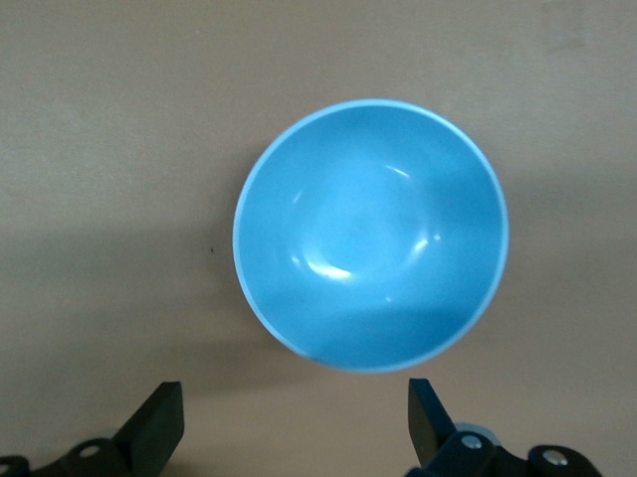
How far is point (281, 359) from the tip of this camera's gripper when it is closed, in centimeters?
9.2

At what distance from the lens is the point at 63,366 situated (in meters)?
0.246

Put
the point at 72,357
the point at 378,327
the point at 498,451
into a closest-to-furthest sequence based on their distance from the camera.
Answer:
the point at 498,451, the point at 378,327, the point at 72,357

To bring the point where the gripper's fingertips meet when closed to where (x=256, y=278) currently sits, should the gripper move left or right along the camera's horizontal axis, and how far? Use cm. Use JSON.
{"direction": "left", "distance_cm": 2.3}

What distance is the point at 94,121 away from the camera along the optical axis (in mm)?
223

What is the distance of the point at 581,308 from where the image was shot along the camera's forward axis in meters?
0.261

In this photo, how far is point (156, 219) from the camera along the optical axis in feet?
0.768

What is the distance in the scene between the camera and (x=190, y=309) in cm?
24.5

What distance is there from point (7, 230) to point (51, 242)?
0.085 ft

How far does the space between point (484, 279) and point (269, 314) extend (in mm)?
112

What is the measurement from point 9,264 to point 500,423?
34.0 centimetres

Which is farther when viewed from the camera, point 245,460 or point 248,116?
point 245,460

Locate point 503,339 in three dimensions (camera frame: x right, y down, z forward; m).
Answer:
(0.123, 0.066, 0.261)

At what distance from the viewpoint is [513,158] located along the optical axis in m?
0.242

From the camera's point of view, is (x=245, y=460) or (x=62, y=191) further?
(x=245, y=460)

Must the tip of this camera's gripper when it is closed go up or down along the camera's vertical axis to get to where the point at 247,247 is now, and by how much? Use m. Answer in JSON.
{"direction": "up", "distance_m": 0.060}

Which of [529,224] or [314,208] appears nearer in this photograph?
[314,208]

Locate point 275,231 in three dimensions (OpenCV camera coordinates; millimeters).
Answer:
(-26, -7, 214)

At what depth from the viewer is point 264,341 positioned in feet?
0.824

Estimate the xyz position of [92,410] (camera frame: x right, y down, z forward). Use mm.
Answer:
(-151, 111, 252)

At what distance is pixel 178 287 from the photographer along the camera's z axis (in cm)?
24.2

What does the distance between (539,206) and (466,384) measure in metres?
0.129

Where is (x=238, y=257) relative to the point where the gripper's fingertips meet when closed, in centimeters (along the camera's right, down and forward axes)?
(-2.9, -5.5, 2.1)

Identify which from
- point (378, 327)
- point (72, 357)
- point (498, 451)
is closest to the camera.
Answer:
point (498, 451)

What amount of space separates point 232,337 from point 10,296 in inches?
5.45

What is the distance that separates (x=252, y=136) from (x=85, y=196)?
107 millimetres

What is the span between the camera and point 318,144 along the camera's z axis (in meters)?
0.197
